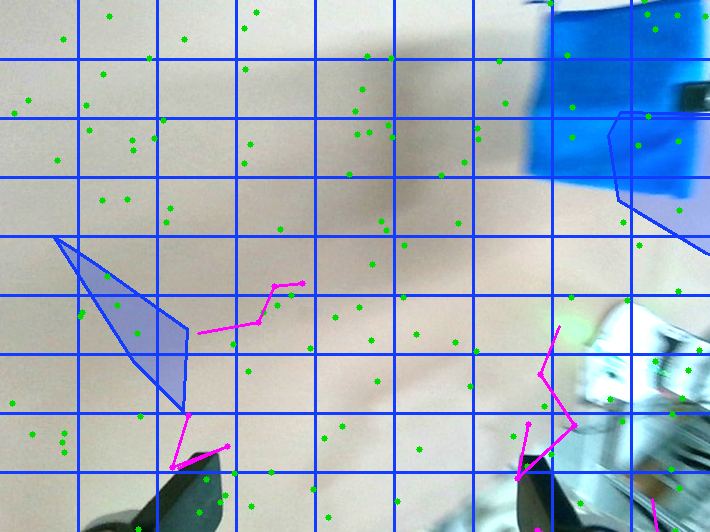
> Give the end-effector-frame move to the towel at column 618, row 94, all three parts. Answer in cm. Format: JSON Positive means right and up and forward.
{"right_cm": 19.7, "up_cm": 21.0, "forward_cm": 28.5}
